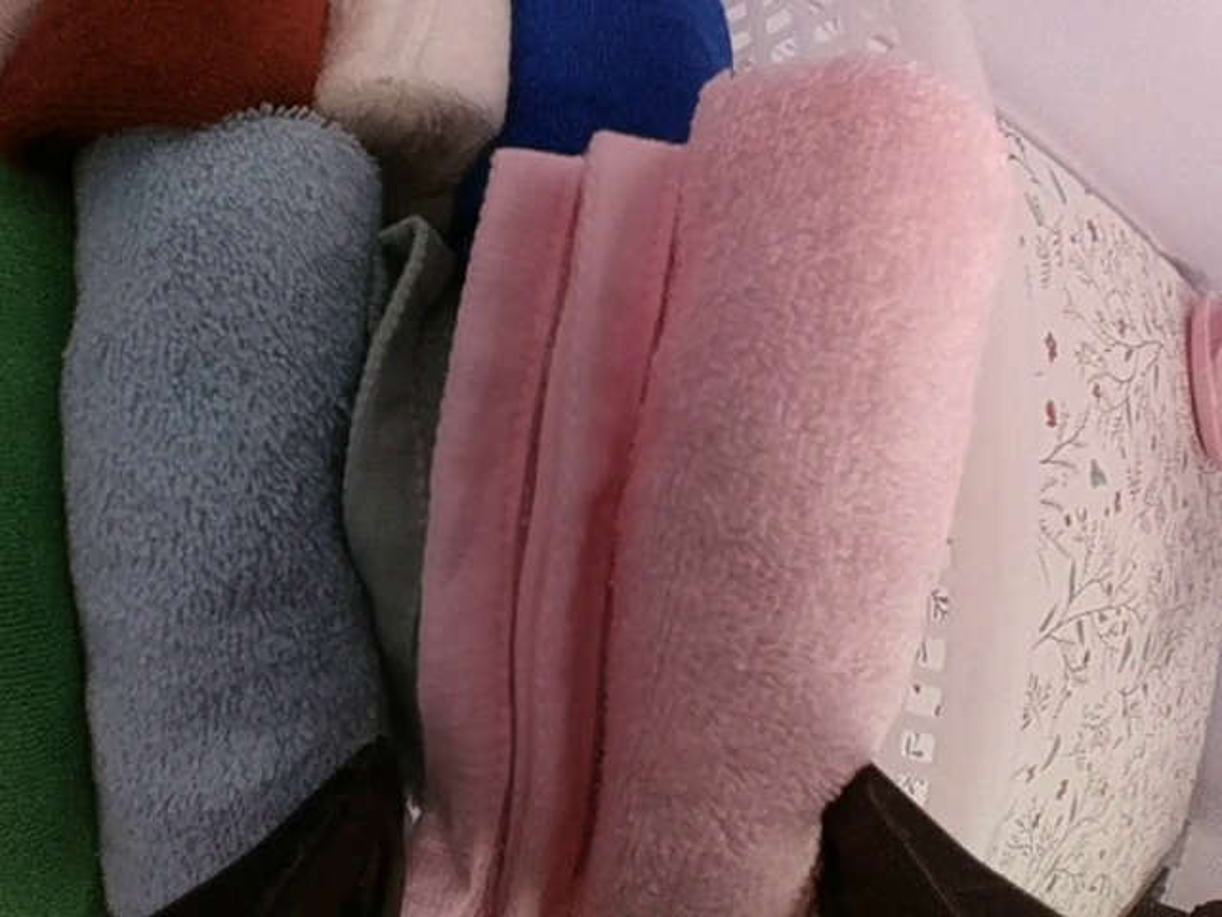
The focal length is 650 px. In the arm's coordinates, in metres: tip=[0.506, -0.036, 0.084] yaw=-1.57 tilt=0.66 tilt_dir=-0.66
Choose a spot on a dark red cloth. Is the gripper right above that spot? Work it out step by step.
Dark red cloth: at (100, 67)
Where the gripper would land: (608, 779)
Error right in the image ≈ -0.083 m
Error up in the image ≈ 0.107 m
Image right, in the arm's axes = (cos(yaw), sin(yaw)) = (cos(-1.57), sin(-1.57)) = (0.001, -1.000)
Image up, in the arm's axes = (-sin(yaw), cos(yaw)) = (1.000, 0.001)
Move = error right × image right + error up × image up = -0.083 × (0.001, -1.000) + 0.107 × (1.000, 0.001) = (0.107, 0.083) m
New position = tip + move = (0.506, -0.036) + (0.107, 0.083) = (0.613, 0.047) m
Length of the move = √(0.107² + 0.083²) = 0.135 m
Lined up (within 0.02 m)? 0.135 ≥ 0.02, so no
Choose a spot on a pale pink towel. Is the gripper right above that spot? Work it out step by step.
Pale pink towel: at (846, 191)
Where the gripper would land: (608, 779)
Error right in the image ≈ 0.019 m
Error up in the image ≈ 0.084 m
Image right, in the arm's axes = (cos(yaw), sin(yaw)) = (cos(-1.57), sin(-1.57)) = (0.001, -1.000)
Image up, in the arm's axes = (-sin(yaw), cos(yaw)) = (1.000, 0.001)
Move = error right × image right + error up × image up = 0.019 × (0.001, -1.000) + 0.084 × (1.000, 0.001) = (0.084, -0.019) m
New position = tip + move = (0.506, -0.036) + (0.084, -0.019) = (0.590, -0.055) m
Length of the move = √(0.084² + (-0.019)²) = 0.086 m
Lined up (within 0.02 m)? 0.086 ≥ 0.02, so no
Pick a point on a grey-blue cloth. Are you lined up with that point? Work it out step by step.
Grey-blue cloth: at (226, 243)
Where the gripper would land: (608, 779)
Error right in the image ≈ -0.058 m
Error up in the image ≈ 0.082 m
Image right, in the arm's axes = (cos(yaw), sin(yaw)) = (cos(-1.57), sin(-1.57)) = (0.001, -1.000)
Image up, in the arm's axes = (-sin(yaw), cos(yaw)) = (1.000, 0.001)
Move = error right × image right + error up × image up = -0.058 × (0.001, -1.000) + 0.082 × (1.000, 0.001) = (0.082, 0.058) m
New position = tip + move = (0.506, -0.036) + (0.082, 0.058) = (0.588, 0.022) m
Length of the move = √(0.082² + 0.058²) = 0.100 m
Lined up (within 0.02 m)? 0.100 ≥ 0.02, so no
